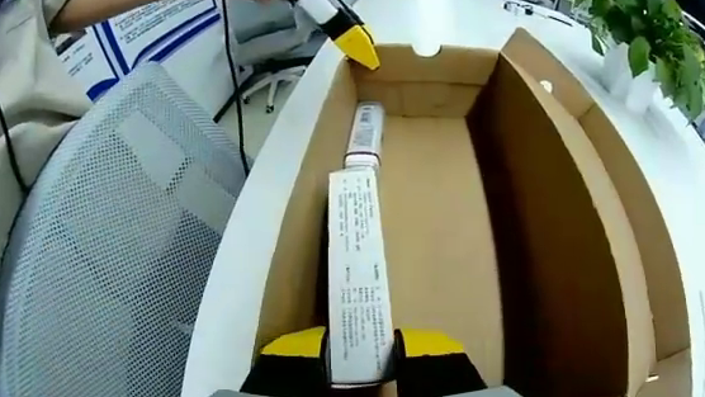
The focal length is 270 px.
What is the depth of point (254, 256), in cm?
20.3
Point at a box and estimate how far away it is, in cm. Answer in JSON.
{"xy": [359, 321], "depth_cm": 11.0}
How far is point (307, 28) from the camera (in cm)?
150.9
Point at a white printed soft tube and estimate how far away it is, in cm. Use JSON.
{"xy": [368, 124], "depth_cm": 23.4}
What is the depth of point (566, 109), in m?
0.230
